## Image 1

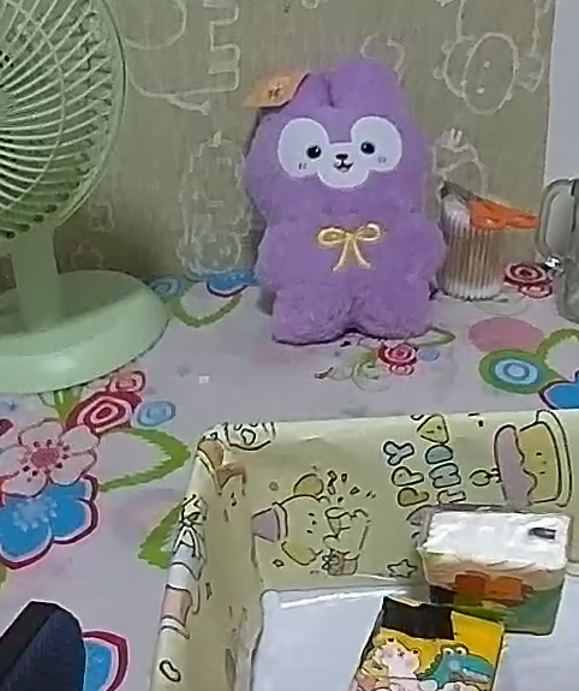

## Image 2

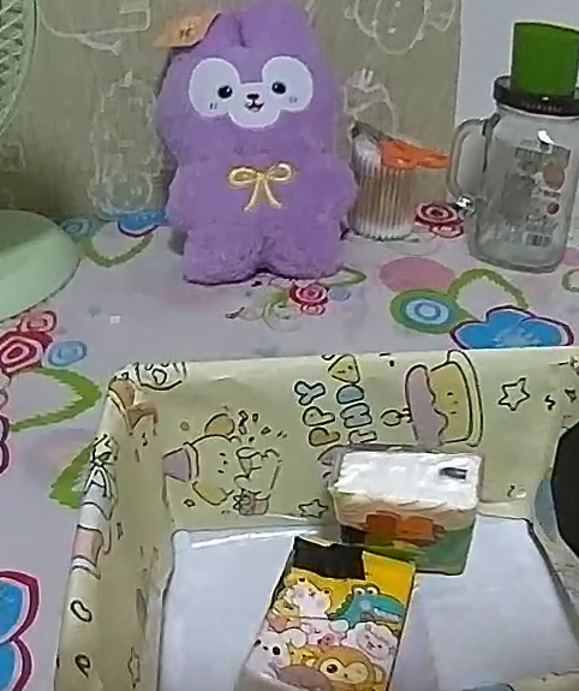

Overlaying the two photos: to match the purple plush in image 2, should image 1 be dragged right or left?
left

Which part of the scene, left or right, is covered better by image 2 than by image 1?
right

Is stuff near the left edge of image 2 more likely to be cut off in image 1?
no

